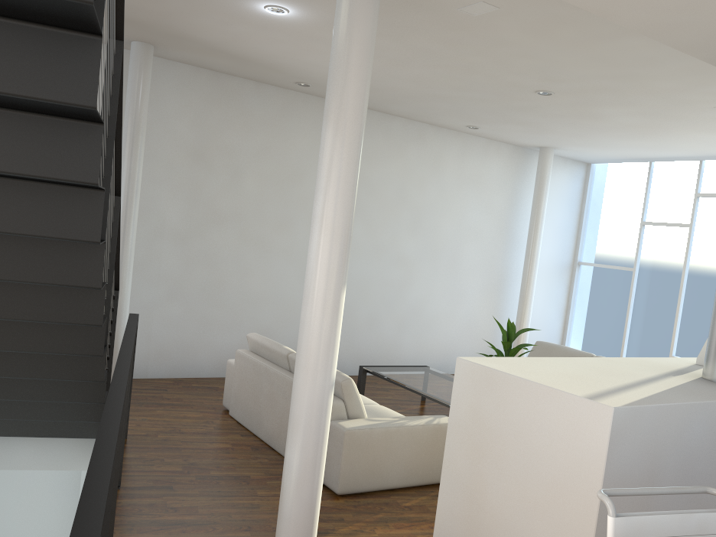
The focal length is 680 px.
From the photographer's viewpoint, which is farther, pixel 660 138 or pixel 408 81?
pixel 660 138

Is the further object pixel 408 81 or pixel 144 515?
pixel 408 81

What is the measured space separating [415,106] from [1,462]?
12.9 ft

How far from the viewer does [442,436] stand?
3589mm

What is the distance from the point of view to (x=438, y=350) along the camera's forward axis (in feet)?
22.2

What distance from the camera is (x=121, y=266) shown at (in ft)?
15.5

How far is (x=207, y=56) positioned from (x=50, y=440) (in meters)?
2.75

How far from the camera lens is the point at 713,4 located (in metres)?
2.31

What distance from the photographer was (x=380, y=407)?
4.22m

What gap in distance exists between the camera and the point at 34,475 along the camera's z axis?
559 centimetres

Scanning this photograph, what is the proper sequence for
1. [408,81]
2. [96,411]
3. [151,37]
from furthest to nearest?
[408,81]
[151,37]
[96,411]

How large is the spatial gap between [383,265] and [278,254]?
108 centimetres

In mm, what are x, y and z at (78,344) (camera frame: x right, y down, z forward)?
(-1132, 309, 2752)

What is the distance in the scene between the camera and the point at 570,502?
2.21 metres

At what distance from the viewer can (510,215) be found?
23.3 ft

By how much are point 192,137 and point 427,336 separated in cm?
295

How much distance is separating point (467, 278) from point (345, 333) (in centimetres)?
151

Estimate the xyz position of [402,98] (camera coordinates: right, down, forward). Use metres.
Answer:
(0.35, -1.34, 5.40)

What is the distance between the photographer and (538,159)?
6.94m

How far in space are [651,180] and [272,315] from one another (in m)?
4.18

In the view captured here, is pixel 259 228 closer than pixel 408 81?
No

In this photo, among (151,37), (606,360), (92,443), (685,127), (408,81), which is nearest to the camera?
(606,360)

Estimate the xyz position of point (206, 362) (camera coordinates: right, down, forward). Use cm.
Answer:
(-122, 76, 547)
